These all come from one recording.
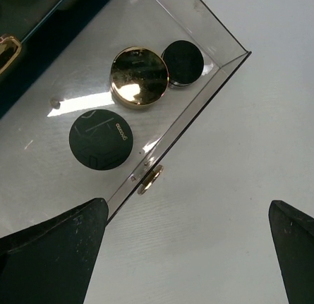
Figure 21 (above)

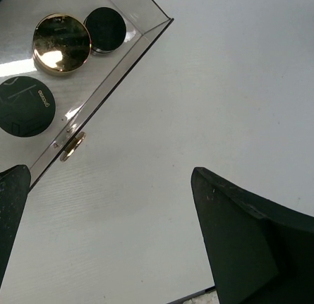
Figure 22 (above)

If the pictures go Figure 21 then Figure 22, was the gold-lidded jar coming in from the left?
no
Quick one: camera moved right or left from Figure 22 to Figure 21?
left
